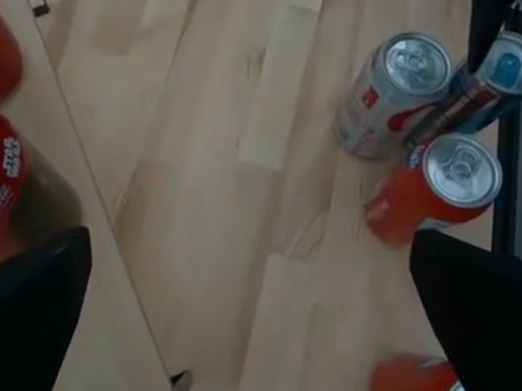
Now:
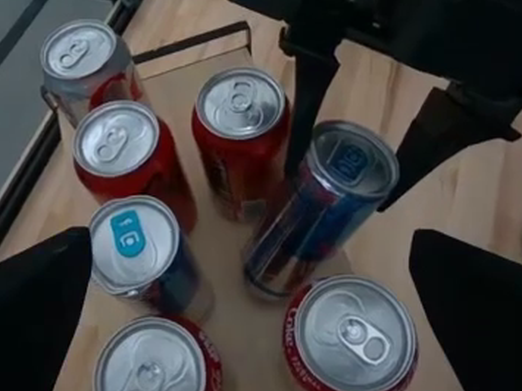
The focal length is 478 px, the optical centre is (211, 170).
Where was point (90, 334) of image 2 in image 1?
out of view
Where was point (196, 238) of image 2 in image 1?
out of view
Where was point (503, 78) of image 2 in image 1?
moved
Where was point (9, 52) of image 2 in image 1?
out of view
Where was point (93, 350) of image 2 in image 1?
out of view
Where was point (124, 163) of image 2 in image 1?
out of view
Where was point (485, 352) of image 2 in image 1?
on the gripper
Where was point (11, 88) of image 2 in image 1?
out of view
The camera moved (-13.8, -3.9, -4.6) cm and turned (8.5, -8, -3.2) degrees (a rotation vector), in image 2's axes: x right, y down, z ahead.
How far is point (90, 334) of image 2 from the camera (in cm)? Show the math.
In image 1: out of view, so can't triangulate
Depth ≈ 50.0 cm
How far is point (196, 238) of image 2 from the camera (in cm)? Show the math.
In image 1: out of view, so can't triangulate
Depth ≈ 38.1 cm
